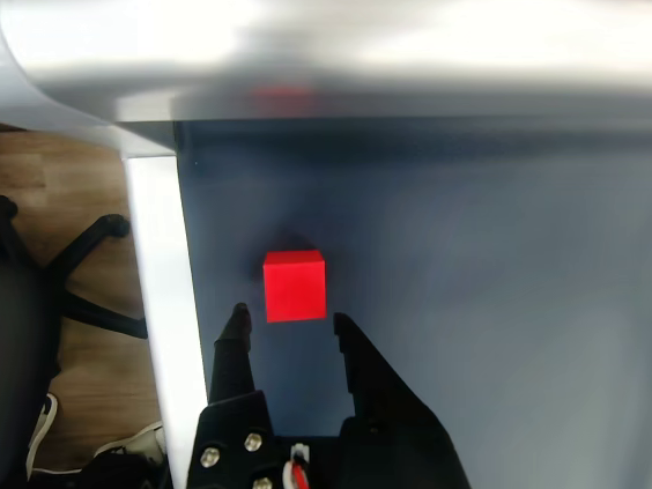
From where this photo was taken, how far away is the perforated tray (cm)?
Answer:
can't see any perforated tray
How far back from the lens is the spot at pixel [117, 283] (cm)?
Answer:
around 89.1 cm
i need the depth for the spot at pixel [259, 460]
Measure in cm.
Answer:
around 7.5 cm
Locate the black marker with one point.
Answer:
not in view
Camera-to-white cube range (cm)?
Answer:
no white cube visible
